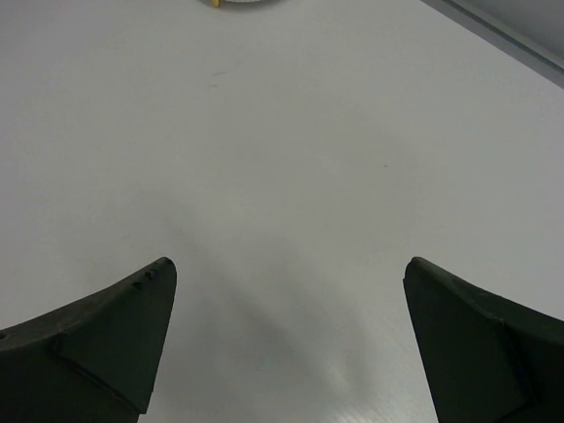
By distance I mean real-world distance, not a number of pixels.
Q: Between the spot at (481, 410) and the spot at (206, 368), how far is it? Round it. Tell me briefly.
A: Roughly 21 centimeters.
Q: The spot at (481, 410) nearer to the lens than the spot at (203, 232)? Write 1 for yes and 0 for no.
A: 1
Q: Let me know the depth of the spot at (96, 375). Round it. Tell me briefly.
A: Around 9 centimeters.
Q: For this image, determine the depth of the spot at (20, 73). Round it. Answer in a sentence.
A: I'd estimate 38 centimeters.
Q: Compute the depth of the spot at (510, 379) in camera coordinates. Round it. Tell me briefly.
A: Roughly 8 centimeters.
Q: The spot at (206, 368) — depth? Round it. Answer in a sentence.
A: It's about 27 centimeters away.
